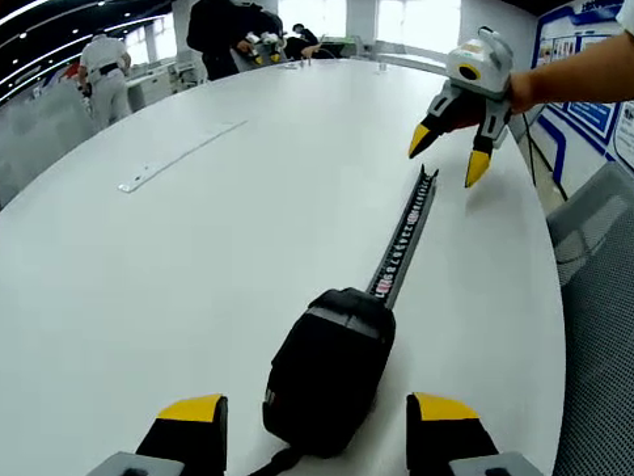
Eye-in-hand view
[request] If I'm looking through this camera, how far away is the case near 332,369? [cm] Answer in JSON.
[reply] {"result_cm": 9.6}
[request] If I'm looking through this camera, how far away is point 223,131? [cm] Answer in JSON.
[reply] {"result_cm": 50.4}
[request] If I'm looking through this camera, how far away is point 139,247? [cm] Answer in JSON.
[reply] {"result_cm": 26.6}
[request] If I'm looking through this camera, how far away is point 516,332? [cm] Answer in JSON.
[reply] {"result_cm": 18.8}
[request] If I'm looking through this camera, how far away is point 373,449? [cm] Answer in JSON.
[reply] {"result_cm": 13.1}
